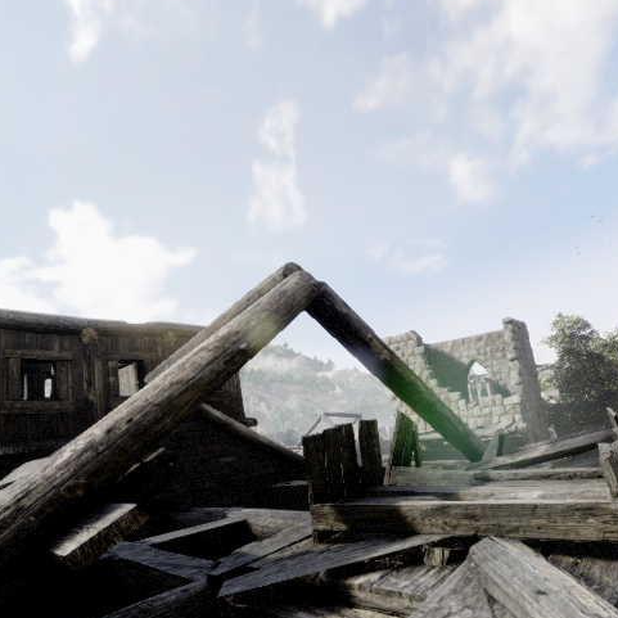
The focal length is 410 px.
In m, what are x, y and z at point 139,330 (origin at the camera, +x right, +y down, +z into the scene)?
(-4.58, 0.65, 11.06)

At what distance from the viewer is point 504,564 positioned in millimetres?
1951

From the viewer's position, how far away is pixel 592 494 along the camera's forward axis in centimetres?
249

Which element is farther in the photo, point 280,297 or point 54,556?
point 280,297

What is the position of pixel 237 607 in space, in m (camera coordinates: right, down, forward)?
(-0.45, 1.87, 2.38)

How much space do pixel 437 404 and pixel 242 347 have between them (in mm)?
3767

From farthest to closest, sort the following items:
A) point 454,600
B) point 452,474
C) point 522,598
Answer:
point 452,474 → point 454,600 → point 522,598

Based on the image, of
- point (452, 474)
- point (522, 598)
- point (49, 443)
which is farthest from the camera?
point (49, 443)

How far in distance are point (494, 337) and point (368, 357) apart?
20.7 metres

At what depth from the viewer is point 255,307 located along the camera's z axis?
14.5 ft

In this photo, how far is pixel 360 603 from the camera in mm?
2312

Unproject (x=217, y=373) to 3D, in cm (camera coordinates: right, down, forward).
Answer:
(-82, 60, 364)

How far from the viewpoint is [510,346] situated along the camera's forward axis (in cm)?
1973

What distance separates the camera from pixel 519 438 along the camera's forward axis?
1577cm

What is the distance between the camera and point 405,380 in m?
5.97

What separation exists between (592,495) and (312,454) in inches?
79.8

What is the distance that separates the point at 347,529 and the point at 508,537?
1235 millimetres

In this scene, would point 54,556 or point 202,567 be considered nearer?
point 54,556

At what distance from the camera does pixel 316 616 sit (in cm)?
228

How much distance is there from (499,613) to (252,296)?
4.60m

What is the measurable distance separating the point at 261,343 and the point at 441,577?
2547 millimetres

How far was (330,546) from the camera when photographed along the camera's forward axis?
3217mm

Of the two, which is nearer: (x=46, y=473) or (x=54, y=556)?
(x=54, y=556)
